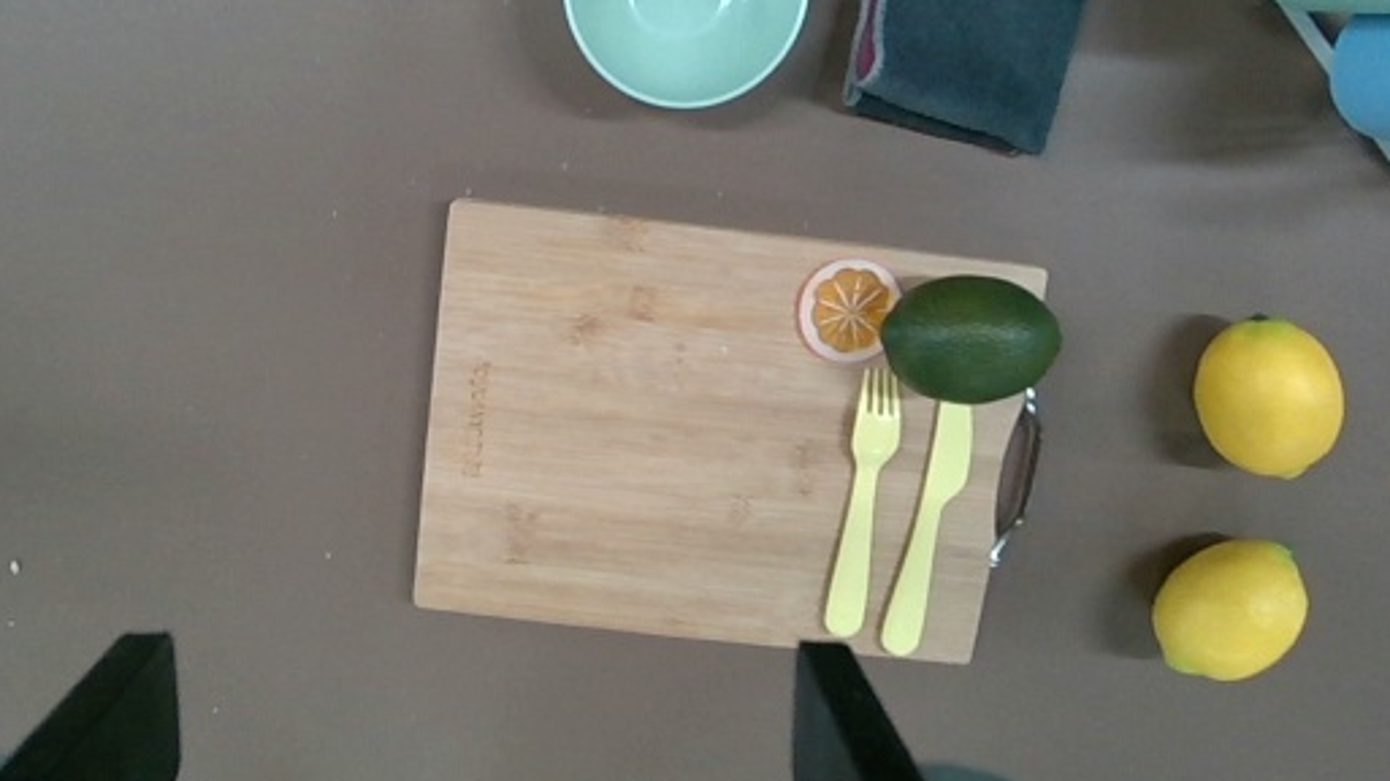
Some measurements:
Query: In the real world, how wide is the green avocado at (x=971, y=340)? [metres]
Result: 0.085m
